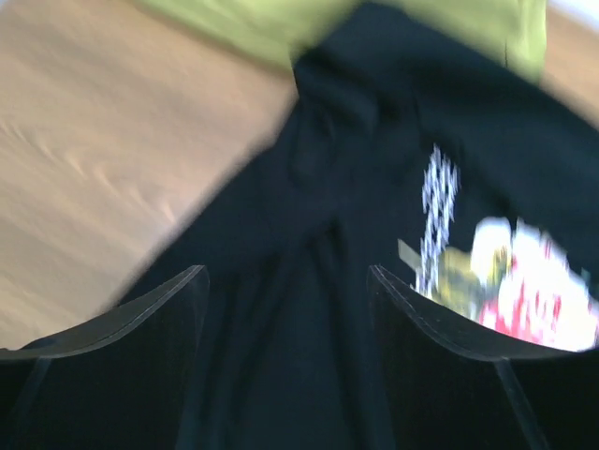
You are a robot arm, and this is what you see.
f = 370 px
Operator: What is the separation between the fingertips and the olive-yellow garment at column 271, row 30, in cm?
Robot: 18 centimeters
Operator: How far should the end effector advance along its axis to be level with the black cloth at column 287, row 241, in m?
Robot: 0.07 meters
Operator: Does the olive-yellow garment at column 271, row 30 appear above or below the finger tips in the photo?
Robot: above
